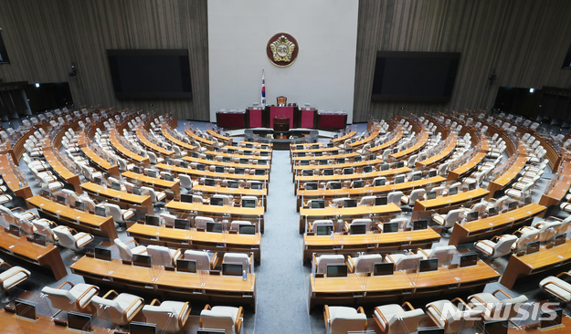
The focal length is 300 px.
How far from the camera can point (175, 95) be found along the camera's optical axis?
2271 centimetres

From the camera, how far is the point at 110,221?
7655mm

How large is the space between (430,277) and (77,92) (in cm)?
2655

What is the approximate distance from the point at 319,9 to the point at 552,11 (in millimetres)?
14936

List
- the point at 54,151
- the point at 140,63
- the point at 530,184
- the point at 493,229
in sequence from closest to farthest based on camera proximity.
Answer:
the point at 493,229, the point at 530,184, the point at 54,151, the point at 140,63

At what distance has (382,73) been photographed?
21.9 meters

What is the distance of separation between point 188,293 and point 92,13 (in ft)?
77.0

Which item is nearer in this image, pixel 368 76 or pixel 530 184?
pixel 530 184

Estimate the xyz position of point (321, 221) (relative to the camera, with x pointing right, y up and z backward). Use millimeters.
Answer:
(885, -1350, -7414)

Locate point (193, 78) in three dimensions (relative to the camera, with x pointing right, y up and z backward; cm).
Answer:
(-700, 669, -2259)

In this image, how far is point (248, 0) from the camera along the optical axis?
20476 millimetres

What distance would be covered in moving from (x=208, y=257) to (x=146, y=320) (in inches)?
58.9

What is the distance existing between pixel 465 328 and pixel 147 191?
8600 mm

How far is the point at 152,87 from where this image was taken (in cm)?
2243

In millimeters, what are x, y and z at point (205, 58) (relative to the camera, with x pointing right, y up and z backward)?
(-5961, 8027, -22070)

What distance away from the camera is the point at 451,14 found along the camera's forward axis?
20.7 meters

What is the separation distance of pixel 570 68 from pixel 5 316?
93.1 feet

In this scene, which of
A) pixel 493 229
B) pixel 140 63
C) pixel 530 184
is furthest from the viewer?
pixel 140 63

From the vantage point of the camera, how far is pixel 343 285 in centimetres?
561

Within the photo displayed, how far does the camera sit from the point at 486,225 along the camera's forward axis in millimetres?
7405

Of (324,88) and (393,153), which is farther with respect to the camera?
(324,88)

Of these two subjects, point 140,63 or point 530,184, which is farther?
point 140,63

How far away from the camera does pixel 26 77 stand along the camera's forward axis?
66.4ft
